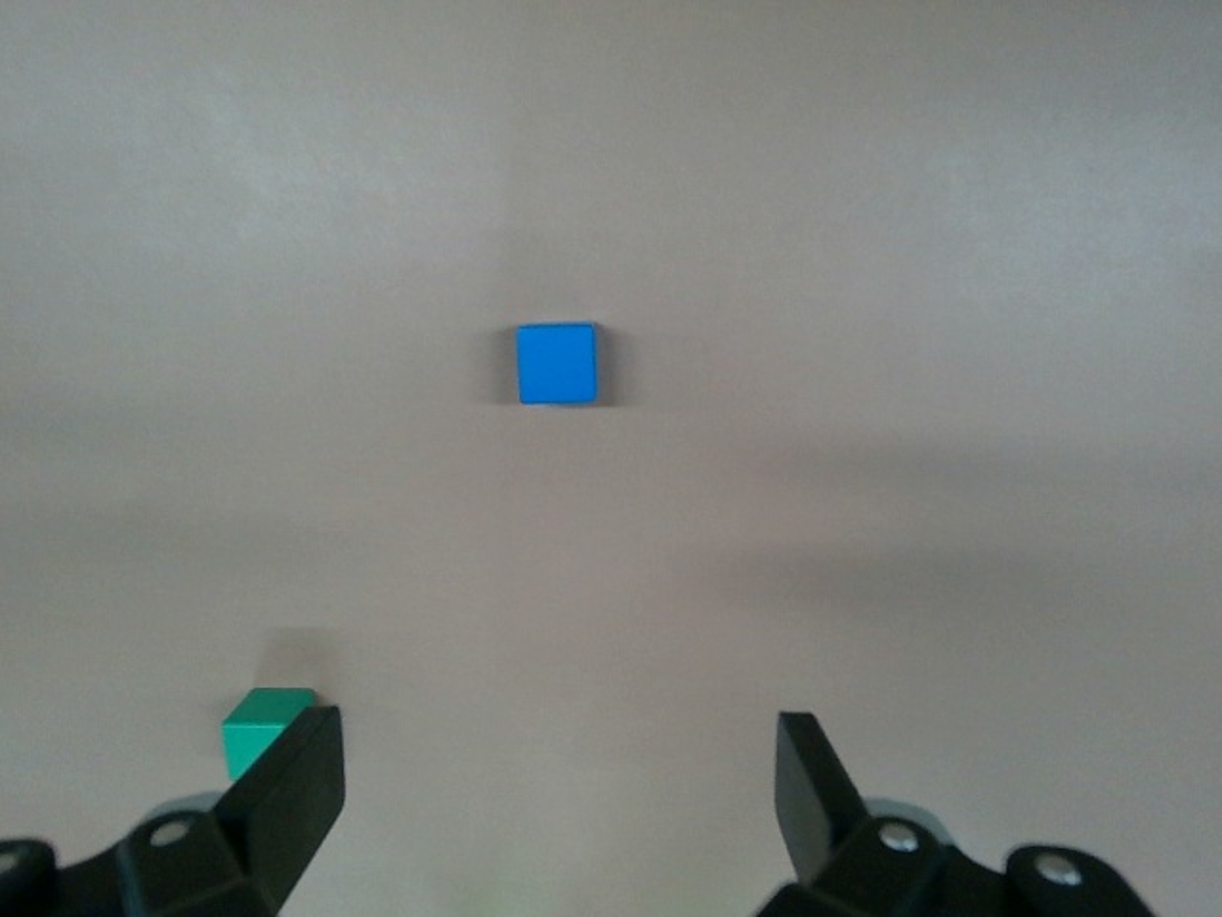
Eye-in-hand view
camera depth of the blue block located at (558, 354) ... 47 cm
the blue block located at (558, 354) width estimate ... 5 cm
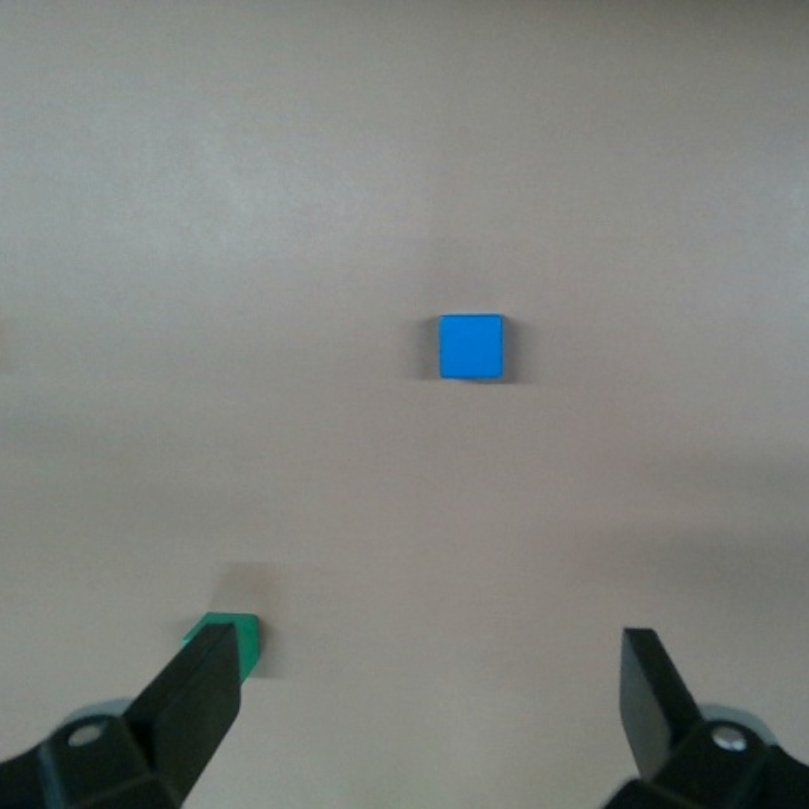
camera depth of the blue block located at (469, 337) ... 52 cm
